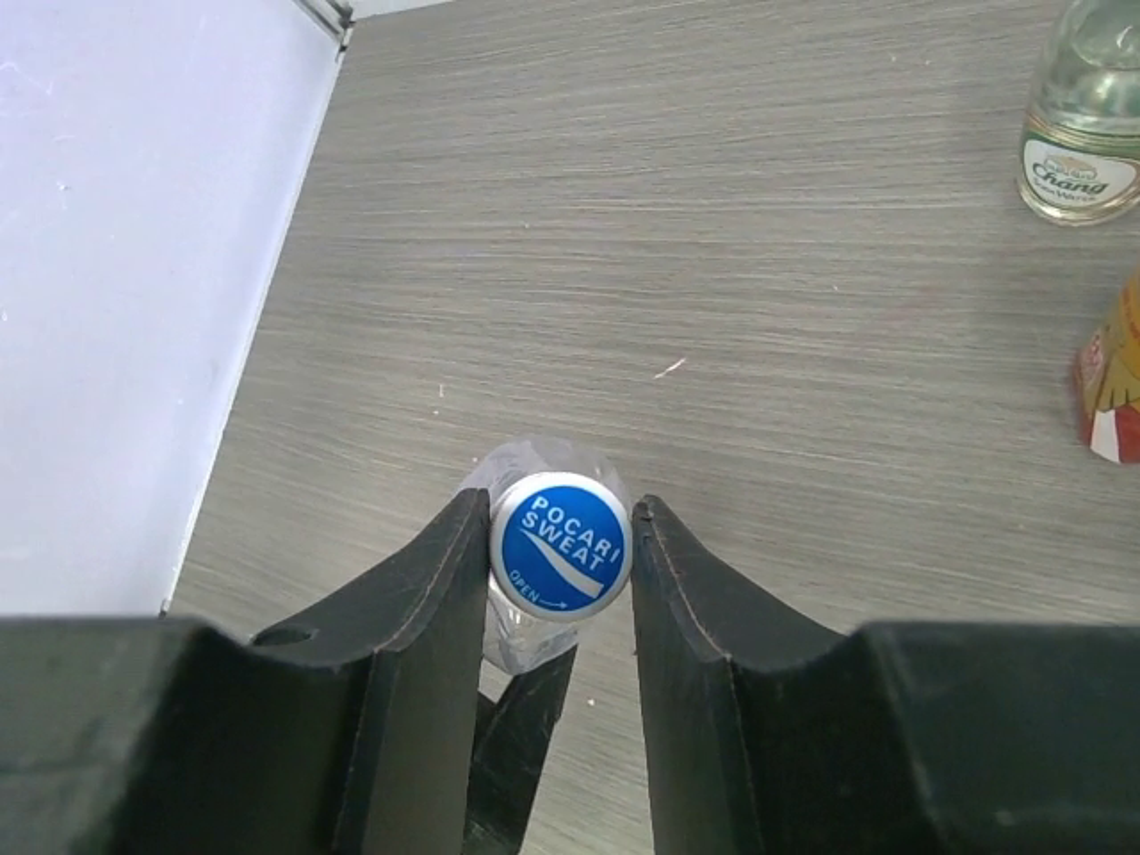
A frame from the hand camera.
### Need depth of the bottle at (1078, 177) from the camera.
323 millimeters

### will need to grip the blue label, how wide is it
24 millimeters

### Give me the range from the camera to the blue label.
135 millimeters

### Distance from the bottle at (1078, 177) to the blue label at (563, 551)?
335 millimeters

